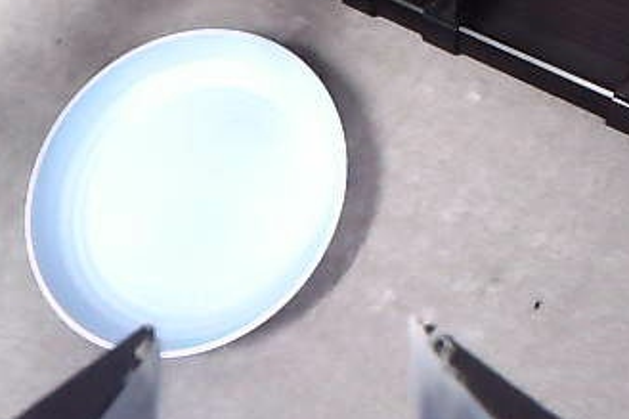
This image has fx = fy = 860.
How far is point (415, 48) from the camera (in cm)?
50.8
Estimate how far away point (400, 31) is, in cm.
51.5
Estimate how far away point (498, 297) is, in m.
0.44
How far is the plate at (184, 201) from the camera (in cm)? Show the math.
True span ≈ 19.3 cm
Edges: (162, 348), (211, 29)
Span in the image = √((211 − 162)² + (348 − 29)²) = 323 px
Depth = focal length × true span / span in the image = 860 × 19.3 / 323 = 51.4 cm
